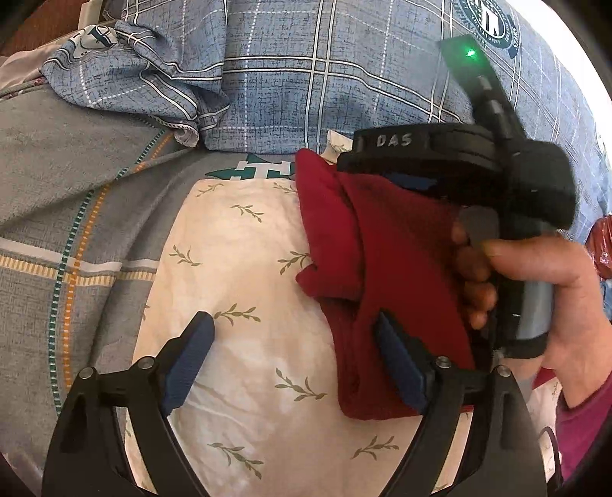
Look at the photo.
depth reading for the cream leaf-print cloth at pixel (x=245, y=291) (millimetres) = 127
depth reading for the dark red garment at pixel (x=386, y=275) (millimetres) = 119
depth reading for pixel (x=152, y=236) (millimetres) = 152
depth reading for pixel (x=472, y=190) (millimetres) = 82
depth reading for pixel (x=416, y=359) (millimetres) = 71
